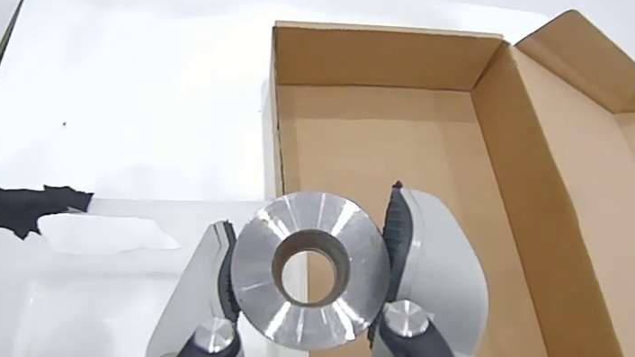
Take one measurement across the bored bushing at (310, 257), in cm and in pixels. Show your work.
Real size ≈ 4.1 cm
Endpoints: (310, 191), (310, 351)
Apparent size = 351 − 191 = 160 px
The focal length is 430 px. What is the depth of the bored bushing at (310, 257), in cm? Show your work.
Depth = focal length × real size / apparent size = 430 × 4.1 / 160 = 11.0 cm
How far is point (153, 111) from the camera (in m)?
0.377
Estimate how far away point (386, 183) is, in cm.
37.3
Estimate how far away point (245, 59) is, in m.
0.416
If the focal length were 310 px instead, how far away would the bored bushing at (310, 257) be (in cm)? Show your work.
Depth = focal length × real size / apparent size = 310 × 4.1 / 160 = 7.9 cm
